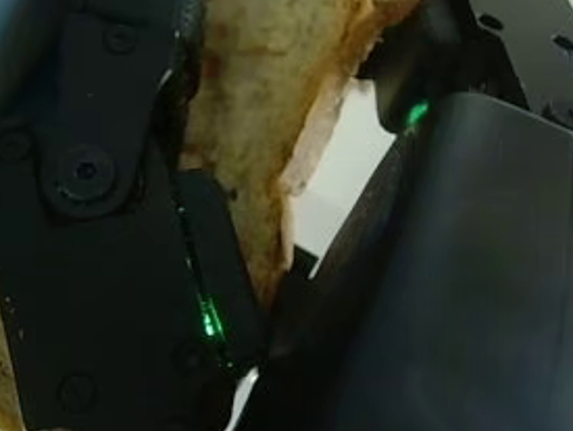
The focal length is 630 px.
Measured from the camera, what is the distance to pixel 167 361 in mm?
75

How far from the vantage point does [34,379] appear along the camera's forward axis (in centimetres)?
7.2

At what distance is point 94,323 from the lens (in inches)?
2.92

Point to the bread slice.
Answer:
(309, 15)

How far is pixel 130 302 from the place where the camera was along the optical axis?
7.5 cm
